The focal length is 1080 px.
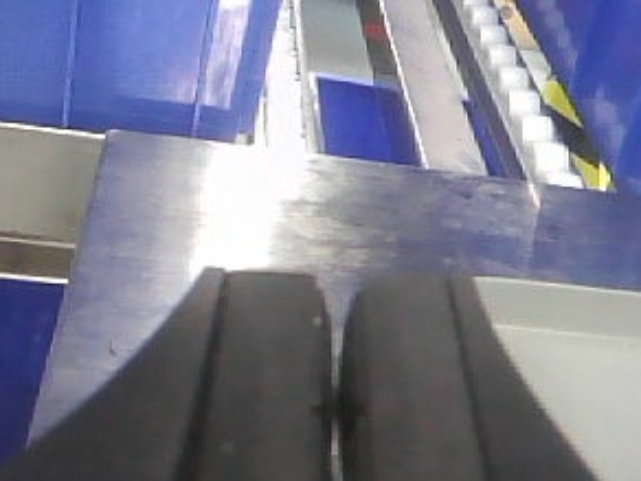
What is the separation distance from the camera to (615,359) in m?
0.422

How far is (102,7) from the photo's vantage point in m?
0.513

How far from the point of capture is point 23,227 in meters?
0.588

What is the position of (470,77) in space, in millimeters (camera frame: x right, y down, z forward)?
(109, -117, 781)

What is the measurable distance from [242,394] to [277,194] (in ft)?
1.338

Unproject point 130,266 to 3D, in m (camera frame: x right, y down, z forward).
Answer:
(-0.073, 0.010, 0.428)

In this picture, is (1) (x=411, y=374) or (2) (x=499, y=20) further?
(2) (x=499, y=20)

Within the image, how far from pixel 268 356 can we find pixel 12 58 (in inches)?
18.06

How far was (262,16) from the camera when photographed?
21.01 inches

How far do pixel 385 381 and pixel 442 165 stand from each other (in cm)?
48.9

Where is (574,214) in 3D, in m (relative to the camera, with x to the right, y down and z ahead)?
(0.125, -0.013, 0.544)

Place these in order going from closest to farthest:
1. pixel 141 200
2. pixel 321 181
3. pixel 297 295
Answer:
pixel 297 295 → pixel 141 200 → pixel 321 181

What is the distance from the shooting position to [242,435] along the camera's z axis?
0.301 ft

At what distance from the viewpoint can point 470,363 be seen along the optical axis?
10.2cm

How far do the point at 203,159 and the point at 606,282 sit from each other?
0.634 feet

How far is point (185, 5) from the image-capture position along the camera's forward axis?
0.517 metres

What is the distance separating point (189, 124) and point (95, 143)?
0.048m

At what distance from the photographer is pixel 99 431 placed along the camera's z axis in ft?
0.289

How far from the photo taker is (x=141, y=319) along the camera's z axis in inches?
15.70

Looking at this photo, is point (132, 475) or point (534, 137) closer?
point (132, 475)

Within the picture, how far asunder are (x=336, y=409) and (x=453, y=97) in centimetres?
55.8

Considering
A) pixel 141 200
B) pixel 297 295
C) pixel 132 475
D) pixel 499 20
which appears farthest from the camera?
pixel 499 20
